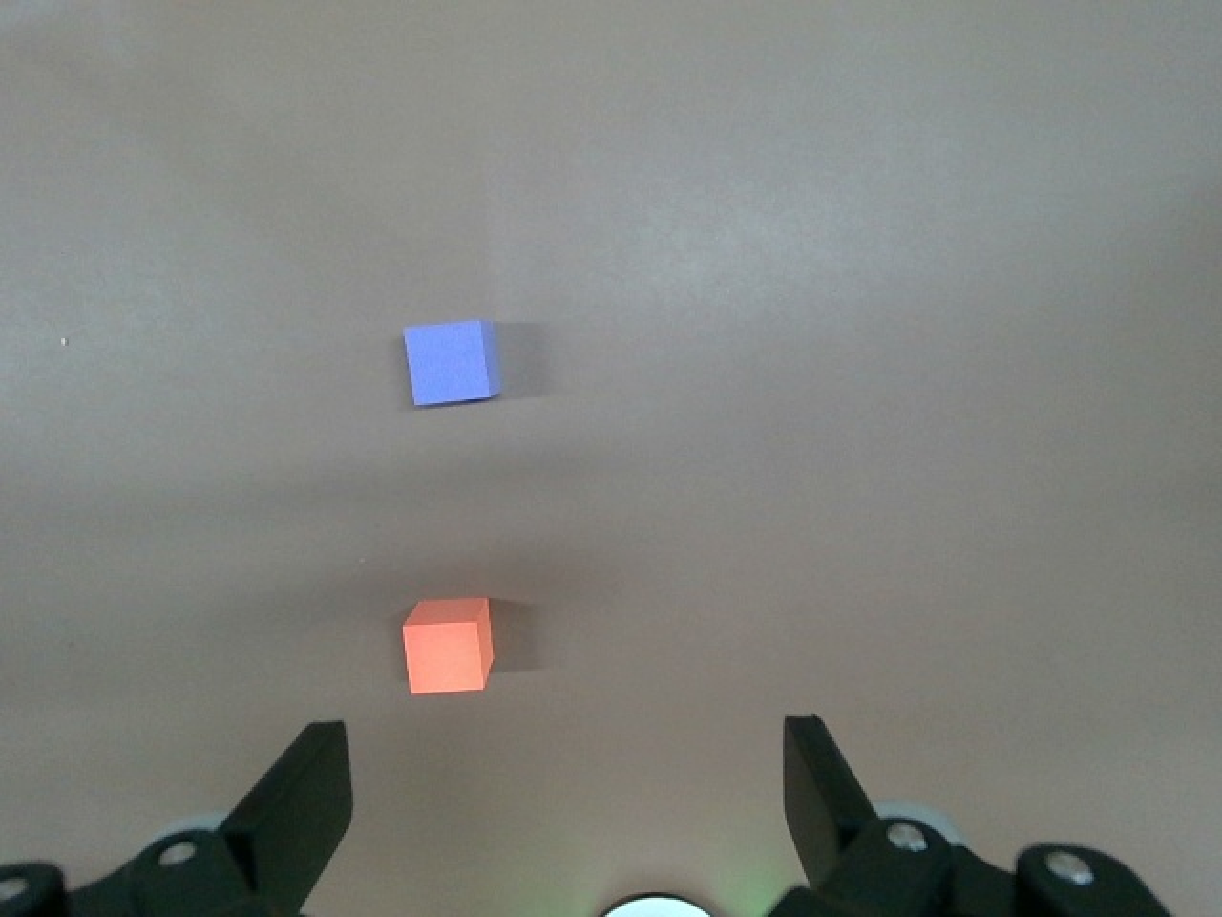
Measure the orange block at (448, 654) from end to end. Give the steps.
Actual span ≈ 7.6 cm
Opposite edges: (445, 601), (451, 690)
Span in pixels = √((451 − 445)² + (690 − 601)²) = 89 px
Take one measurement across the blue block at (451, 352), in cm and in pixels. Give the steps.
Actual span ≈ 6.0 cm
Opposite edges: (448, 324), (457, 402)
Span in pixels = √((457 − 448)² + (402 − 324)²) = 79 px
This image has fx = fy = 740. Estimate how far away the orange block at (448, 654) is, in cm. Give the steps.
Distance = focal length × actual span / span in pixels = 740 × 7.6 / 89 = 63.2 cm
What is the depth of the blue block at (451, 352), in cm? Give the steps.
Distance = focal length × actual span / span in pixels = 740 × 6.0 / 79 = 56.2 cm
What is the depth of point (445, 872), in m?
0.71
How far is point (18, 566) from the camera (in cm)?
66.1
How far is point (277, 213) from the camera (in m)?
0.61
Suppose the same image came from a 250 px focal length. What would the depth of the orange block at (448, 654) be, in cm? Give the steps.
Distance = focal length × actual span / span in pixels = 250 × 7.6 / 89 = 21.3 cm
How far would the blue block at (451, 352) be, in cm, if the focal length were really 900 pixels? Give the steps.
Distance = focal length × actual span / span in pixels = 900 × 6.0 / 79 = 68.4 cm
